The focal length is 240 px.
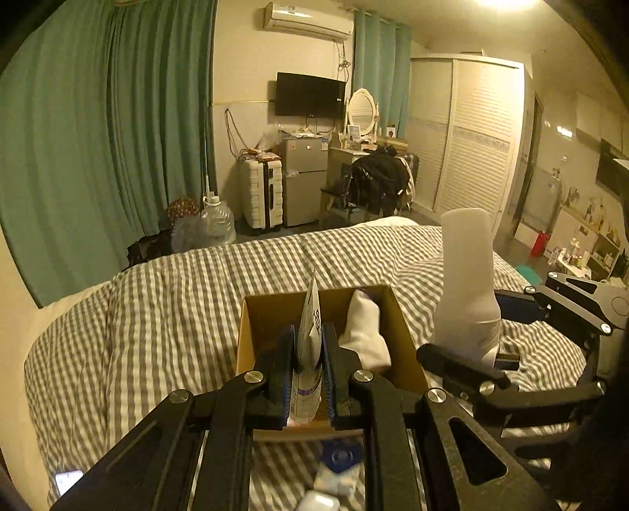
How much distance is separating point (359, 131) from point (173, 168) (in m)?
1.893

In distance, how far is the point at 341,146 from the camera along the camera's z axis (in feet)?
7.065

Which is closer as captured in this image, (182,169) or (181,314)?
(181,314)

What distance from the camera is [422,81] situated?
6.645 ft

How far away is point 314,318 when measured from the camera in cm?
9.7

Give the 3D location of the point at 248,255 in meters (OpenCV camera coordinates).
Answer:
(-0.130, -0.031, 0.548)

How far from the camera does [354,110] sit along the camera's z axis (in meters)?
2.161

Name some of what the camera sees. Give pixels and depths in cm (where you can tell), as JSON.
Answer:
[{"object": "grey-and-white striped duvet", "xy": [177, 315], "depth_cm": 36.9}, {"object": "white sock", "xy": [366, 334], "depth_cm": 31.3}, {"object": "open cardboard box", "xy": [405, 334], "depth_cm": 29.6}, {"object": "white case", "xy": [319, 501]}, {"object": "white cosmetic tube", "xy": [309, 354], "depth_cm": 9.5}, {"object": "blue-and-white packet", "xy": [338, 464], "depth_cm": 23.1}]

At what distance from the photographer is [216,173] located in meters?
2.021

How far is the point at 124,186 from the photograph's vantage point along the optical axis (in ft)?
5.163

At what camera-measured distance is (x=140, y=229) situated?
6.192ft

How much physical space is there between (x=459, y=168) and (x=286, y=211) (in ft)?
6.375

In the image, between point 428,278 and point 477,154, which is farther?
point 477,154

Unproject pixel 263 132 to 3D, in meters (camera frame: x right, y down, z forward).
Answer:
(-0.385, -1.267, 1.978)

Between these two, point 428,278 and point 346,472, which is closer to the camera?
point 346,472

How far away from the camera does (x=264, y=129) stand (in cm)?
196.4

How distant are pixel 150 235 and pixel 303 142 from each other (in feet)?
5.459

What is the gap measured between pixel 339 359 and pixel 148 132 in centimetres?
235.8
